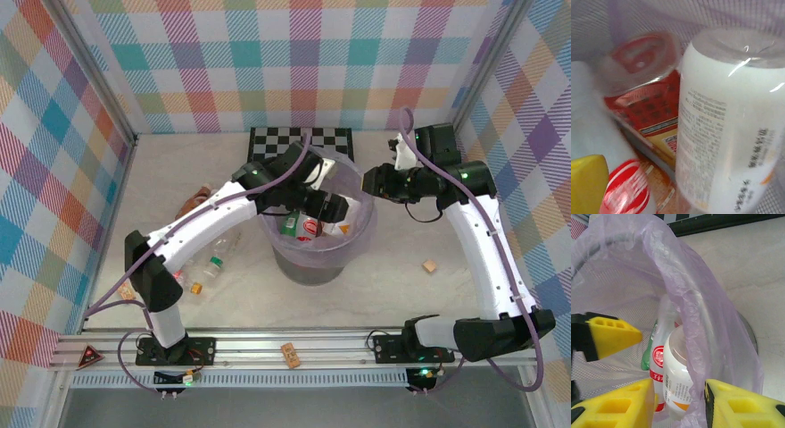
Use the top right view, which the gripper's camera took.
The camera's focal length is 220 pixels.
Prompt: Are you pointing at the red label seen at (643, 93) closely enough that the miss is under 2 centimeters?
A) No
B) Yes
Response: A)

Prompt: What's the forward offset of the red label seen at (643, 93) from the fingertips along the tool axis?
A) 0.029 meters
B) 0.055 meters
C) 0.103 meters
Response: B)

